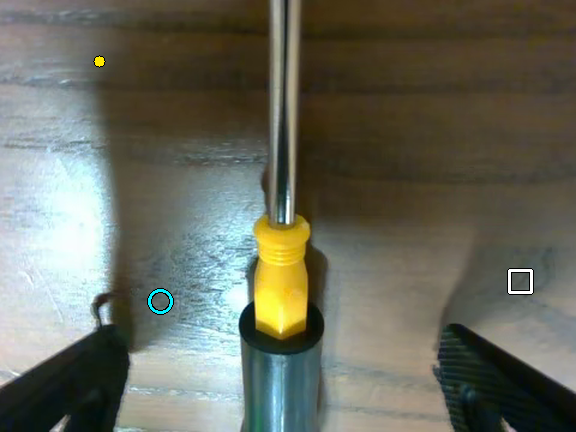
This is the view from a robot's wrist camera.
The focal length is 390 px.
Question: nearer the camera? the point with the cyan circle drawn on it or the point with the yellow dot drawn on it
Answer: The point with the yellow dot drawn on it.

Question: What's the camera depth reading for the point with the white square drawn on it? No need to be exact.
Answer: Approximately 9 cm.

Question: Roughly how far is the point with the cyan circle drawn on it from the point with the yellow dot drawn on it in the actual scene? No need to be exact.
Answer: Approximately 5 cm.

